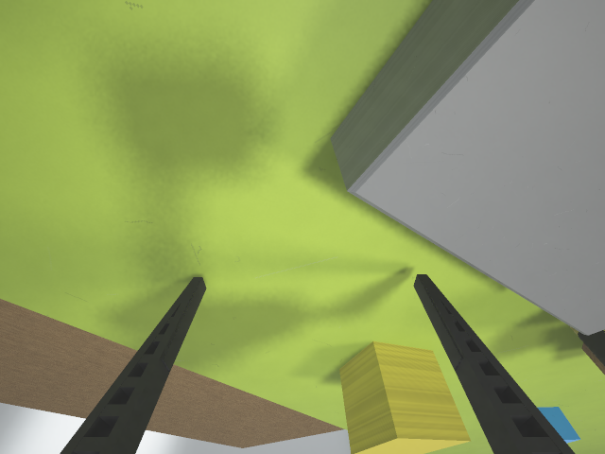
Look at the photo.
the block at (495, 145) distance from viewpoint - 50 mm
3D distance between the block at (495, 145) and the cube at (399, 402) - 163 mm
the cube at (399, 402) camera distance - 153 mm
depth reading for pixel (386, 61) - 69 mm
